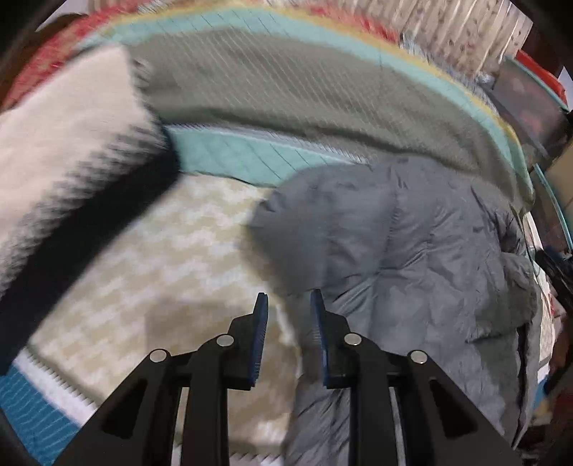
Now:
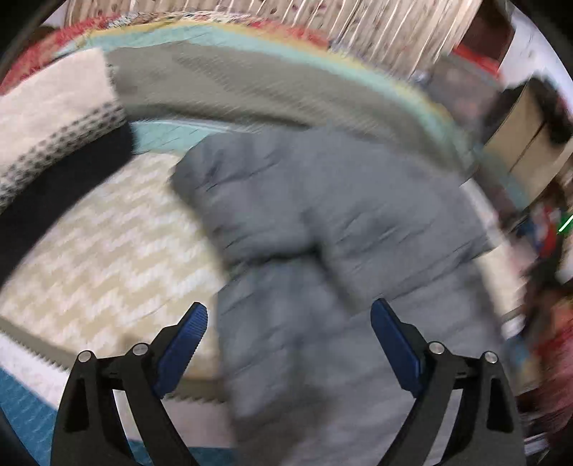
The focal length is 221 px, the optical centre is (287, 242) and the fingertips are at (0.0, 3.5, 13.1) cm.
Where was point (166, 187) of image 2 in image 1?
[225, 231]
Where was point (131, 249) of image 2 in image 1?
[189, 318]
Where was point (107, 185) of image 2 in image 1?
[152, 218]
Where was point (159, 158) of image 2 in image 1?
[213, 184]
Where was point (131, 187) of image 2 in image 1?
[182, 225]
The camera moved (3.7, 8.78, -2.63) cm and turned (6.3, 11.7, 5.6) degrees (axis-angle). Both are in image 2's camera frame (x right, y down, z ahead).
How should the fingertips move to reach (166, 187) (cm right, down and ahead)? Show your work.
In image 1: (225, 231)
Lens distortion: too large to triangulate
Depth ≈ 23.5 cm
Right of the camera ≈ -14.7 cm
Down from the camera ≈ -6.8 cm
Offset = (right, down, depth) − fingertips = (-14.7, -6.8, 23.5) − (0.0, 3.5, 13.1) = (-14.7, -10.3, 10.4) cm
Between the fingers? no
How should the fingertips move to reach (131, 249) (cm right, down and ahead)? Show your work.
In image 1: (189, 318)
Lens distortion: too large to triangulate
Depth ≈ 18.1 cm
Right of the camera ≈ -15.6 cm
Down from the camera ≈ 0.6 cm
Offset = (right, down, depth) − fingertips = (-15.6, 0.6, 18.1) − (0.0, 3.5, 13.1) = (-15.6, -2.9, 5.0) cm
Between the fingers? no
